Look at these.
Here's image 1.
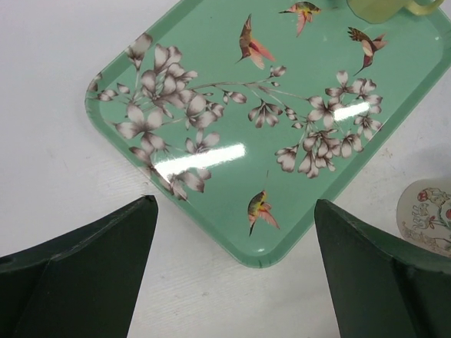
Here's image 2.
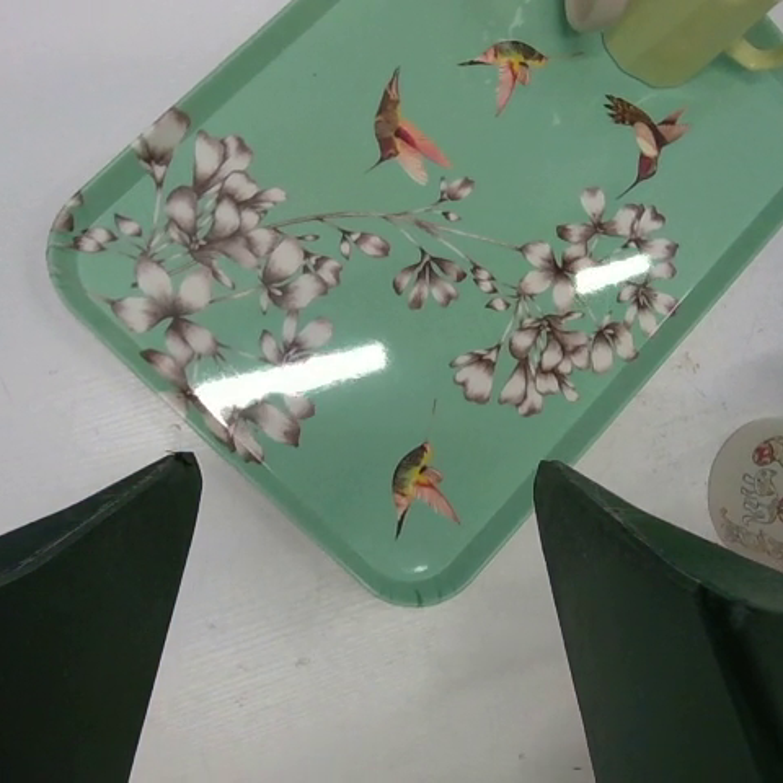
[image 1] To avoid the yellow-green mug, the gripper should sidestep left.
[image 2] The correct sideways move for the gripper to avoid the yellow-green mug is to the left.
